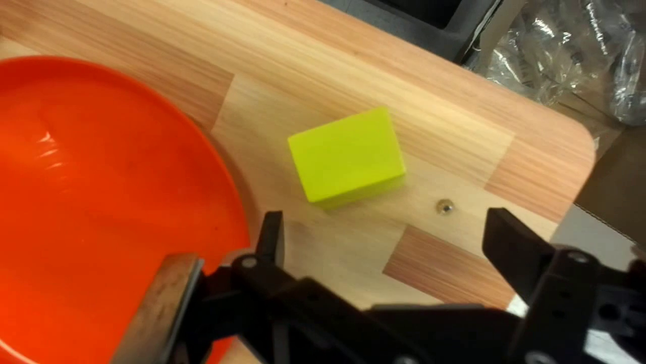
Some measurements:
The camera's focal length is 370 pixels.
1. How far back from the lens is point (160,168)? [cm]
Approx. 19.3 centimeters.
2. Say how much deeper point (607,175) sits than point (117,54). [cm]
Approx. 57.4 centimeters.
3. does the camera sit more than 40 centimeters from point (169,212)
No.
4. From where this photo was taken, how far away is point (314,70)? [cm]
Approx. 18.5 centimeters.
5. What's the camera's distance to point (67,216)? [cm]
Approx. 20.0 centimeters.
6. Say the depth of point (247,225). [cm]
Approx. 18.7 centimeters.
